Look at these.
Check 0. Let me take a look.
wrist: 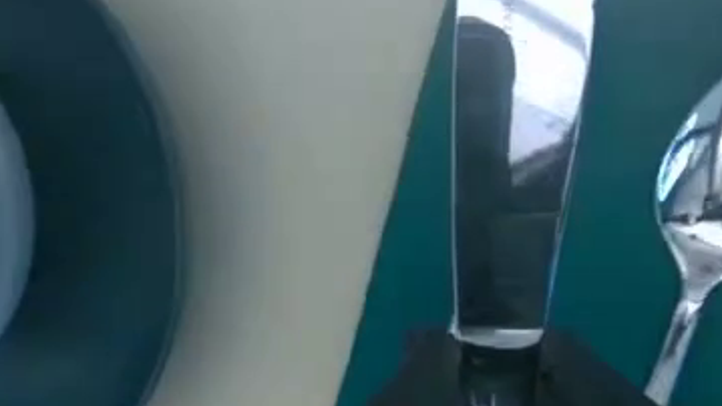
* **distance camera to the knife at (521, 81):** 9.2 centimeters
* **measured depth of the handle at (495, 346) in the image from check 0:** 9.6 centimeters
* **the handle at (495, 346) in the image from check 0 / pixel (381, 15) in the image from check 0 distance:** 13.5 centimeters
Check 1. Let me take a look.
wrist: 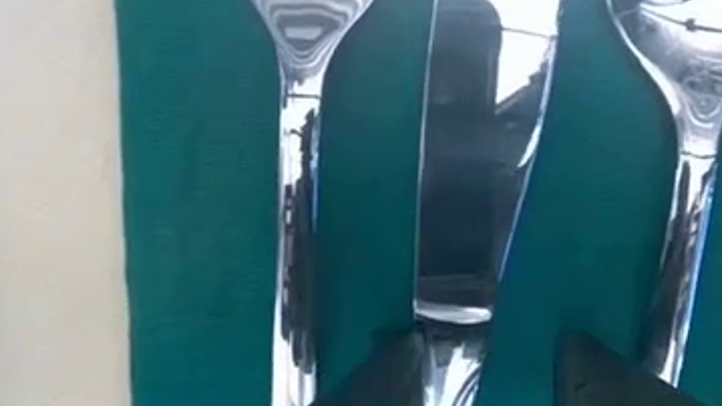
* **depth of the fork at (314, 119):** 10.3 centimeters
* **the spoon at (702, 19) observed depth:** 9.1 centimeters
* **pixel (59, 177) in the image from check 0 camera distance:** 22.5 centimeters
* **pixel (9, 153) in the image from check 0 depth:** 20.2 centimeters
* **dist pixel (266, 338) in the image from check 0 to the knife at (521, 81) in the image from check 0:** 15.7 centimeters
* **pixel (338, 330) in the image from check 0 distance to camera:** 21.6 centimeters
